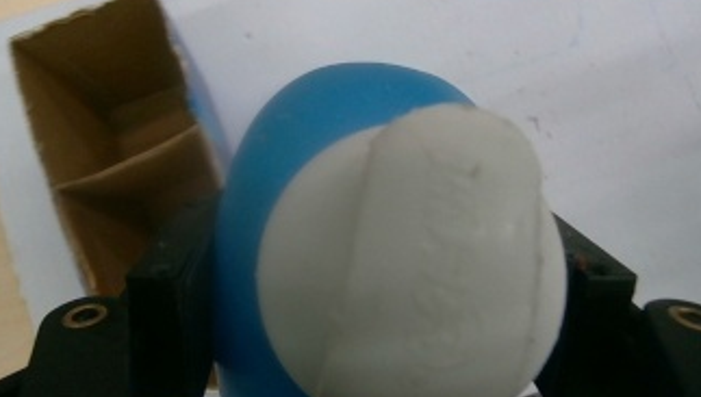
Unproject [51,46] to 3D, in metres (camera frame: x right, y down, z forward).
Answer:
(-0.199, -0.101, 0.296)

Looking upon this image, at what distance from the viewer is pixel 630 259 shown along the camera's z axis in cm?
47.5

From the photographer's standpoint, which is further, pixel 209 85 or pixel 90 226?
pixel 209 85

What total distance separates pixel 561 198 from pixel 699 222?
13.8 cm

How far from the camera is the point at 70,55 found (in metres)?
0.32

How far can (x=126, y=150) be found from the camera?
0.43 meters

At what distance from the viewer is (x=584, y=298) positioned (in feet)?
0.25

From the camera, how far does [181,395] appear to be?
0.07 meters

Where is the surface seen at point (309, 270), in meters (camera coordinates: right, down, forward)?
(-0.006, 0.009, 0.062)

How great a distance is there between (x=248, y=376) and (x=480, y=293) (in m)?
0.04

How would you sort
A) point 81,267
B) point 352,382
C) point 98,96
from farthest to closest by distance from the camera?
point 98,96, point 81,267, point 352,382

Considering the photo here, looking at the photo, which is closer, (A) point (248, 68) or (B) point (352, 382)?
(B) point (352, 382)

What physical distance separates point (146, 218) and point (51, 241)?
10.7 cm

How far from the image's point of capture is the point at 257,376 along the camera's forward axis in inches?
2.97

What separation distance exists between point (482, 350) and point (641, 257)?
1.621ft

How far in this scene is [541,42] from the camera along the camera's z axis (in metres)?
0.48

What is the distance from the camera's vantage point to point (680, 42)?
0.50 metres

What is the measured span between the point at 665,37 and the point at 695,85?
56 millimetres

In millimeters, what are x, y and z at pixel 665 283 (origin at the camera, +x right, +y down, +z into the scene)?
(301, 81, 477)

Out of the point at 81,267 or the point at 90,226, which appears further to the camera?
the point at 90,226

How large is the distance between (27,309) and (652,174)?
62.3 cm

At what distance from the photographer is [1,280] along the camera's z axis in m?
0.43

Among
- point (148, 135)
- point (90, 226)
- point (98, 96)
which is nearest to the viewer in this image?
point (90, 226)
